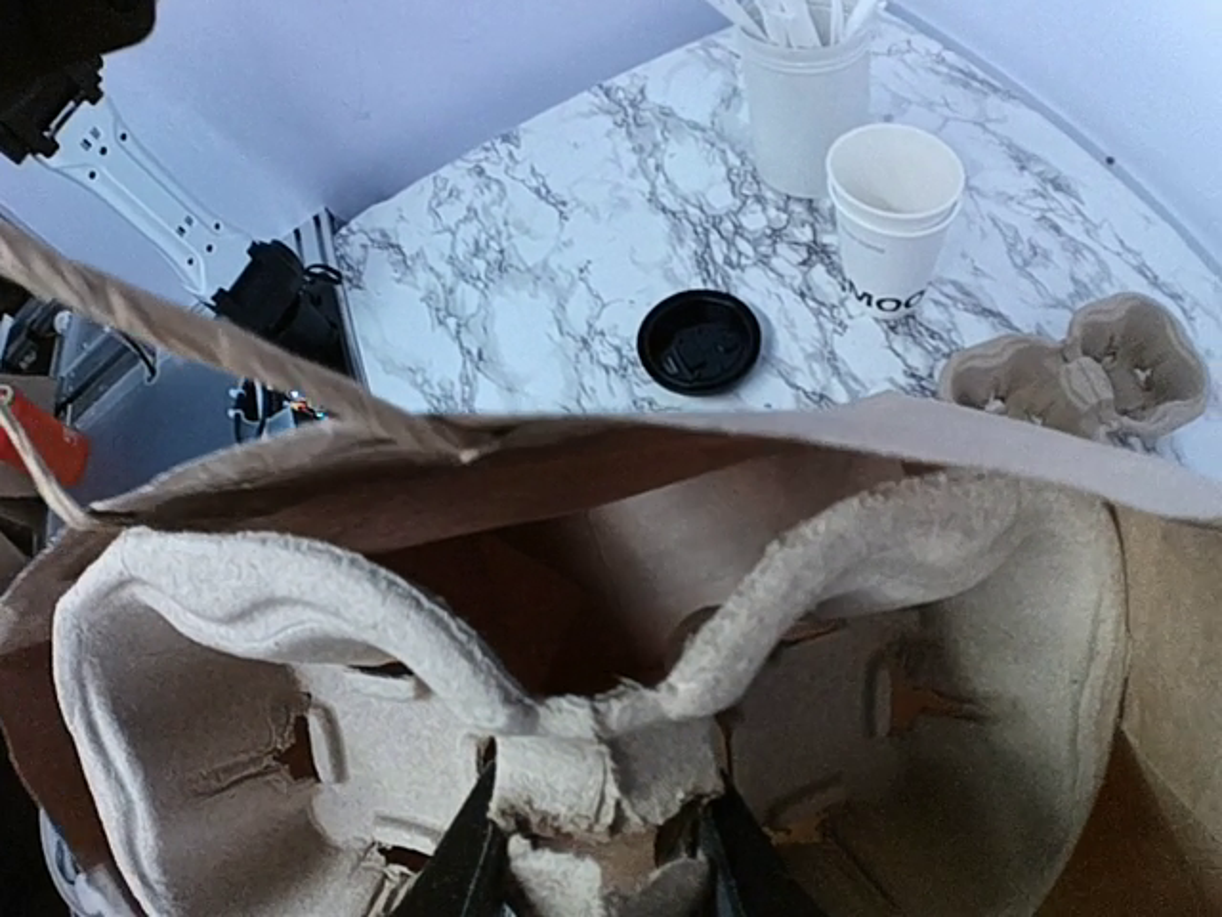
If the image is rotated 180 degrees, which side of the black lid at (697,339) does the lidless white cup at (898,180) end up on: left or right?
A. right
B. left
B.
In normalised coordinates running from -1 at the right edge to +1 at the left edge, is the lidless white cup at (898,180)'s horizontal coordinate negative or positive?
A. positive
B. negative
B.
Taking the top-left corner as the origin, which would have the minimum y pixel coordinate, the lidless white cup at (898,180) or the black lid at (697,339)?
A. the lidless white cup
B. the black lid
A.
